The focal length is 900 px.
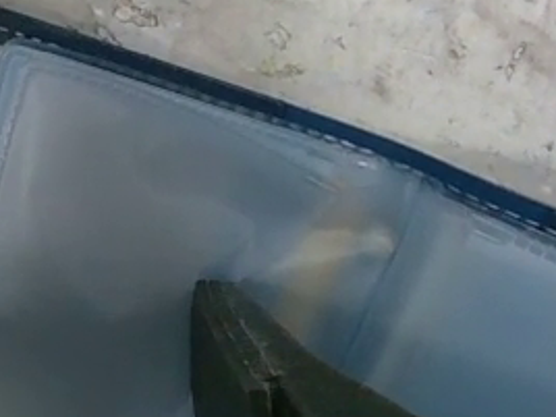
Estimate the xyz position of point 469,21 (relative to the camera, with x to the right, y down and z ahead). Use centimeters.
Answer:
(2.8, -2.9, 14.4)

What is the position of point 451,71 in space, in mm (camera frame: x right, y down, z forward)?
(26, -21, 146)

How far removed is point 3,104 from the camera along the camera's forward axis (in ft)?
0.49

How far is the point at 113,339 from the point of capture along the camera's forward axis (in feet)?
0.51

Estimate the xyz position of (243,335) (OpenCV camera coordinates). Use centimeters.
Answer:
(-0.5, 1.7, 11.9)

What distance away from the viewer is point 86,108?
0.15m

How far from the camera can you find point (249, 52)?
0.15 meters

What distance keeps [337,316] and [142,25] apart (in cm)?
5.8

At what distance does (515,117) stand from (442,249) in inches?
0.91

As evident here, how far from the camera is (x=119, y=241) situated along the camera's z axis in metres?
0.15

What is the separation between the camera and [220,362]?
0.411 feet

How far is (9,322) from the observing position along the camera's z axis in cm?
15.6

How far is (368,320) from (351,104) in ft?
0.12

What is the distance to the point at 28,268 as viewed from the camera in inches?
6.06

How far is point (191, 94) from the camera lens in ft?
0.49

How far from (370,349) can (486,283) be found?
0.069 feet

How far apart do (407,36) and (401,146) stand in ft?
0.06
